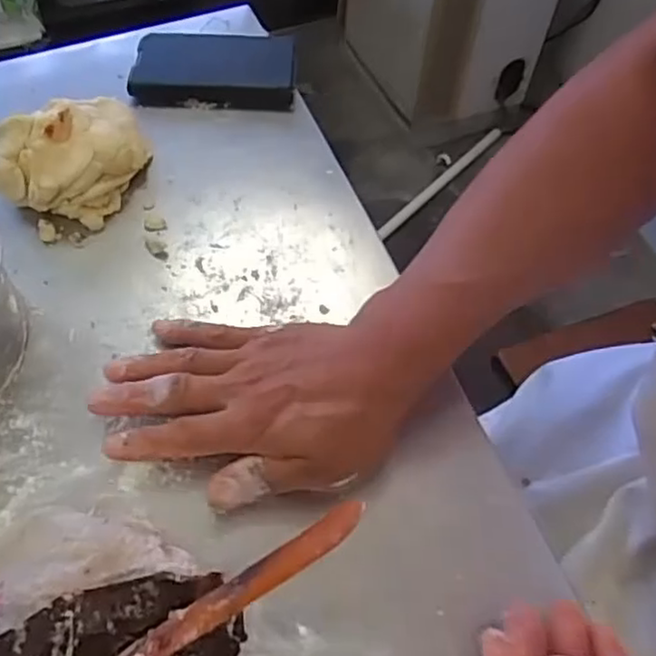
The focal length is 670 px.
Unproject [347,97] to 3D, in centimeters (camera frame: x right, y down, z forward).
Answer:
(5.4, -70.6, 197.6)

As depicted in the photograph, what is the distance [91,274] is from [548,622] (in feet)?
1.15

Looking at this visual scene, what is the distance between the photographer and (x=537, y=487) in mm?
507

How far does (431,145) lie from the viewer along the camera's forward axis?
1871 mm

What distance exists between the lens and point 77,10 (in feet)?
6.24

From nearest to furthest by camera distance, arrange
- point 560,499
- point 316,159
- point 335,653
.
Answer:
point 335,653 < point 560,499 < point 316,159

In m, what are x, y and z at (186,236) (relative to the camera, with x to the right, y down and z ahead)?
(-0.112, -0.073, 0.503)

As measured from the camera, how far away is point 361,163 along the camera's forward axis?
1.81 meters

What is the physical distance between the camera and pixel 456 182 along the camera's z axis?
5.702 feet

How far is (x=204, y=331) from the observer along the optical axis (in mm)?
441

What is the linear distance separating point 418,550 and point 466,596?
3.2cm

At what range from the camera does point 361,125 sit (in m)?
1.90

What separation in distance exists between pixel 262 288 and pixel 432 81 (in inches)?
58.05

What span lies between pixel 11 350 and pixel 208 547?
0.592 feet

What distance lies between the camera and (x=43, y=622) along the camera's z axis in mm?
338

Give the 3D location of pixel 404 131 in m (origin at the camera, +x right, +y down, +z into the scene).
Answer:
(0.211, -0.572, 1.910)

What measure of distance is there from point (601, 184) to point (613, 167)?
0.44 inches

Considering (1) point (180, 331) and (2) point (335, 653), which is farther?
(1) point (180, 331)

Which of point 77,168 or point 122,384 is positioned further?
point 77,168

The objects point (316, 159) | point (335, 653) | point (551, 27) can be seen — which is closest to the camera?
point (335, 653)

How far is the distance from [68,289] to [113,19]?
1876mm

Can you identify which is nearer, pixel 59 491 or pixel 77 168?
pixel 59 491

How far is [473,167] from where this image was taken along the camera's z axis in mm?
1794
